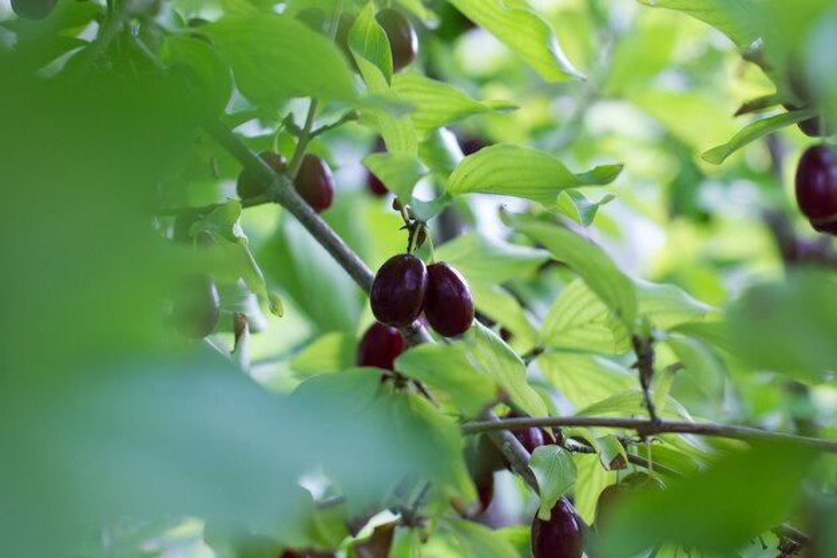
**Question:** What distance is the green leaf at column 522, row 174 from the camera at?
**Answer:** 14.9 inches

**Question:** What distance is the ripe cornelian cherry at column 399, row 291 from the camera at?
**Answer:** 14.9 inches

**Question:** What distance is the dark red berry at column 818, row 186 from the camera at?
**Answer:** 16.0 inches

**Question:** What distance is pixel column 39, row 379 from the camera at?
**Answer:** 9.3 inches

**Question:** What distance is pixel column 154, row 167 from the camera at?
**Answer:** 9.5 inches

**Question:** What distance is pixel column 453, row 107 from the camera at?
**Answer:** 16.2 inches

